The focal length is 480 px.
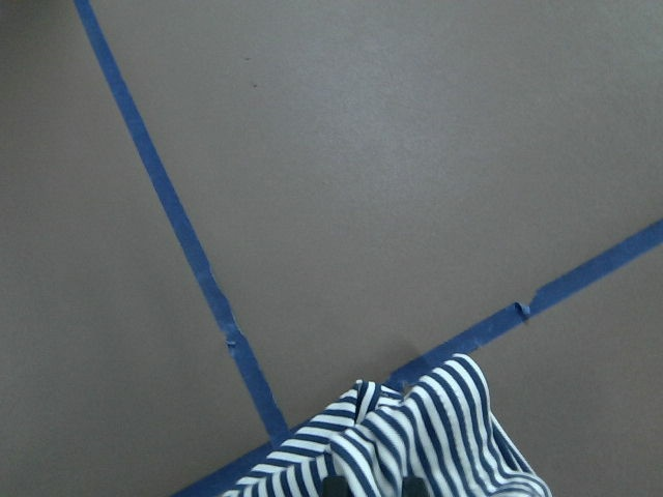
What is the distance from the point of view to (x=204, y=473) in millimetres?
220

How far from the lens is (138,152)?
28.2 centimetres

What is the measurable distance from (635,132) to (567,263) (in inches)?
3.29

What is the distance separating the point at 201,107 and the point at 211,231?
81 mm

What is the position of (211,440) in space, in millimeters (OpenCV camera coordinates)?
(-57, 91, 224)

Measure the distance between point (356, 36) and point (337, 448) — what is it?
0.231 metres

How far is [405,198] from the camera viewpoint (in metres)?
0.252

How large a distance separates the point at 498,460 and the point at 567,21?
24.2 centimetres

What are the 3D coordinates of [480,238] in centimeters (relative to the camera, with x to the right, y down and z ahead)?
(7.4, -0.4, 24.0)

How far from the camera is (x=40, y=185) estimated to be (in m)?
0.282

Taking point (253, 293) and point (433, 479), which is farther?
point (253, 293)

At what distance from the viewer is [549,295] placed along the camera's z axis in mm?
227

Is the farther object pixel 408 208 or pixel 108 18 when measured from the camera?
pixel 108 18

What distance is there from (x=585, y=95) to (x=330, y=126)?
14.0 centimetres

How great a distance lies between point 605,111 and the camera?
10.06 inches

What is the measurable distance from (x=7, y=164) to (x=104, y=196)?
0.071 metres

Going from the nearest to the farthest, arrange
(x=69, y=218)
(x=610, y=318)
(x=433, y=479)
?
1. (x=433, y=479)
2. (x=610, y=318)
3. (x=69, y=218)

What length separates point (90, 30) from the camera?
31.8 cm

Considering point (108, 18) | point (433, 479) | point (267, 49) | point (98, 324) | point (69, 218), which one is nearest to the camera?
point (433, 479)

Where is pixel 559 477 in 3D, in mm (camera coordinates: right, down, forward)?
(95, 97, 200)

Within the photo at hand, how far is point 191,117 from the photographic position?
0.285 meters

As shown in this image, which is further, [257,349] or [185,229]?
[185,229]

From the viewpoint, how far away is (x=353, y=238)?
0.815ft
